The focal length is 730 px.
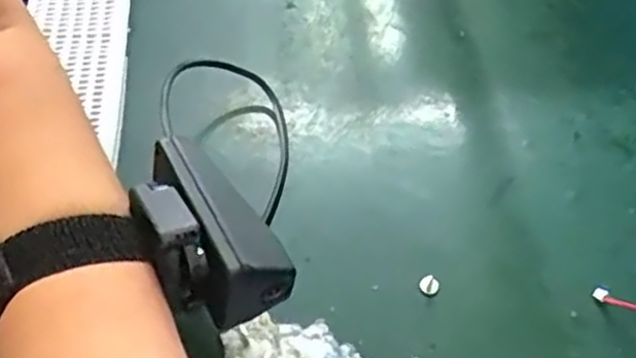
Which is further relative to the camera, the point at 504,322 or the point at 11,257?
the point at 504,322

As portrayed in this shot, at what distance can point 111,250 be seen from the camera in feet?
0.79

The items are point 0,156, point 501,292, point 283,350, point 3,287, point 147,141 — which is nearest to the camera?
point 3,287

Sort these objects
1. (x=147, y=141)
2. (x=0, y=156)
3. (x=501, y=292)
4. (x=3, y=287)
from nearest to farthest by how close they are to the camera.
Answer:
(x=3, y=287)
(x=0, y=156)
(x=501, y=292)
(x=147, y=141)

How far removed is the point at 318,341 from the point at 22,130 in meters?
0.14

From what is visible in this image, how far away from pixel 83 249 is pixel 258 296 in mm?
61

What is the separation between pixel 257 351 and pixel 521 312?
0.11 m

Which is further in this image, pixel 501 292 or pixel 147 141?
pixel 147 141

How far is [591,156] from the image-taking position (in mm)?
361

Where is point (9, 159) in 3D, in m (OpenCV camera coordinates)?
(-0.106, -0.007, 0.250)

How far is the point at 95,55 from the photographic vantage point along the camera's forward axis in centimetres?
39.8

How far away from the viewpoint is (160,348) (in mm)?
222

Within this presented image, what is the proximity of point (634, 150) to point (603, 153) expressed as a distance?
0.048ft

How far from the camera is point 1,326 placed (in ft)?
0.73

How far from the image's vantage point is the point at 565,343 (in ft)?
0.98

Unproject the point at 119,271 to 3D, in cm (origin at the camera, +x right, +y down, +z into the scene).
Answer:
(-6.4, 3.0, 23.6)

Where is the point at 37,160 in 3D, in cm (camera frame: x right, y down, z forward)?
(-9.9, -0.6, 25.7)

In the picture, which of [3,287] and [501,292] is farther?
[501,292]

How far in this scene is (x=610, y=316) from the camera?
30.0 centimetres

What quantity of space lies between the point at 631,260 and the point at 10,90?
0.26 metres

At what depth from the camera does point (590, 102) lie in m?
0.38

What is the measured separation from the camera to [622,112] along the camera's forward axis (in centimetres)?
37.5

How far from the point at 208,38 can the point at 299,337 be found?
0.603 ft
